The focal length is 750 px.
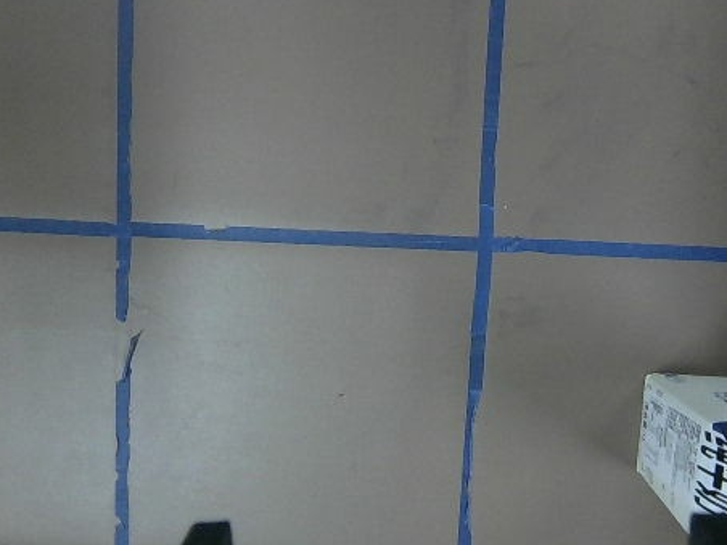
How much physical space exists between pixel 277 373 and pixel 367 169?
15.5 centimetres

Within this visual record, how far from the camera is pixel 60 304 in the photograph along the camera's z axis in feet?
1.73

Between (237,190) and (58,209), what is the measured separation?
12.2 cm

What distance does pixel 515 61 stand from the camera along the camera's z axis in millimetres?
487

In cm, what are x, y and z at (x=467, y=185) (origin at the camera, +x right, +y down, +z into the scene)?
(7.0, -5.9, 50.0)

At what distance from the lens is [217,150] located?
0.51 meters

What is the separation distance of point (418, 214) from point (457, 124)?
65mm

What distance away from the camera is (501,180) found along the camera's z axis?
1.636ft

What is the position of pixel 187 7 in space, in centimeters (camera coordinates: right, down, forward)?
(-11.5, -17.4, 49.5)

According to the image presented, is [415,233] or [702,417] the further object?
[415,233]

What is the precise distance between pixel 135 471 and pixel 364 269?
218 mm

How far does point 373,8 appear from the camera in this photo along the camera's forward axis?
488 millimetres

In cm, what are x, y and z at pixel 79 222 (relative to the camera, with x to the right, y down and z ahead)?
(-19.2, -3.4, 51.8)

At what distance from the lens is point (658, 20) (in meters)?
0.48

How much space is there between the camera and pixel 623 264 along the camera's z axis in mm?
502

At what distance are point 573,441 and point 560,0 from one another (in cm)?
29.9

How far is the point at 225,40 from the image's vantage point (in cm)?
49.6

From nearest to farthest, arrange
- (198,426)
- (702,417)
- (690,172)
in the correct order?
(702,417) < (690,172) < (198,426)

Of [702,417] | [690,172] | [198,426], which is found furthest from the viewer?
[198,426]

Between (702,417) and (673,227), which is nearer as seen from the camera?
(702,417)

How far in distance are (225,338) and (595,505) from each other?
11.26 inches

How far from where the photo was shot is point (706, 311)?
0.50 m
